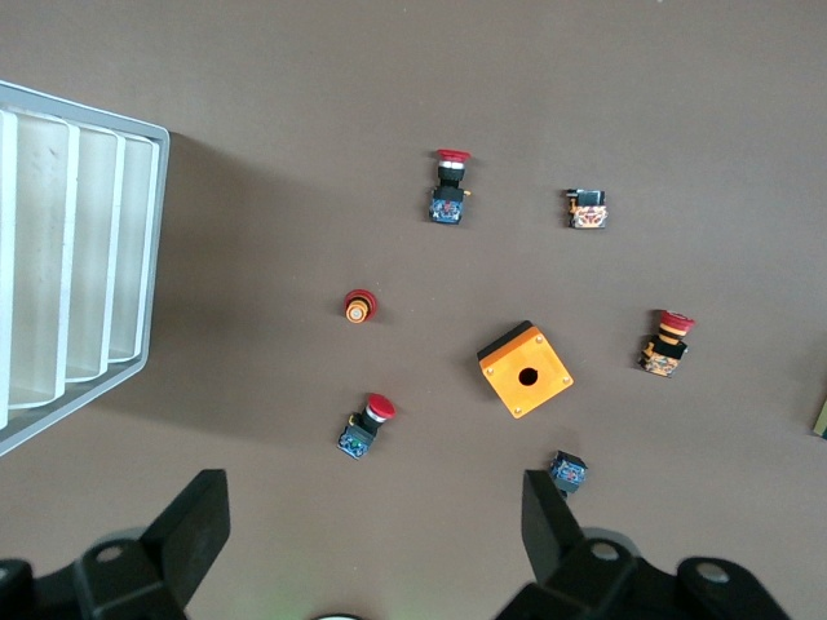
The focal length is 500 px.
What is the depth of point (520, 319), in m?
0.608
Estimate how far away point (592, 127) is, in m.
0.558
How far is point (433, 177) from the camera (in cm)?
57.0
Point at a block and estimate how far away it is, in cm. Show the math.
Location: (521, 364)
Edges: (494, 388), (552, 350)
Size in the image = sqrt((552 - 494)^2 + (388 - 350)^2) = 69 px
Real size ≈ 7.7 cm
Distance = focal length * real size / size in the image = 500 * 7.7 / 69 = 55.8 cm
